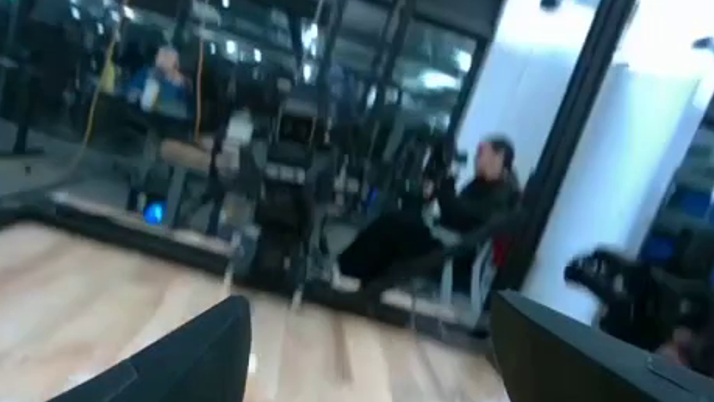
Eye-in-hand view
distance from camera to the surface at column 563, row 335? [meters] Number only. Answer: 0.082
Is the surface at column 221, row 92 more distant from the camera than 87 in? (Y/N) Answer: Y
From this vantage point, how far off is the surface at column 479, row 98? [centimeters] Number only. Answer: 389.3
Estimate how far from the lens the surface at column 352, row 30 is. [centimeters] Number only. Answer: 385.0
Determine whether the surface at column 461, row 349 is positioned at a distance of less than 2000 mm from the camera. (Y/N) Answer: Y
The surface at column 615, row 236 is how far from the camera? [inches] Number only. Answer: 156.8
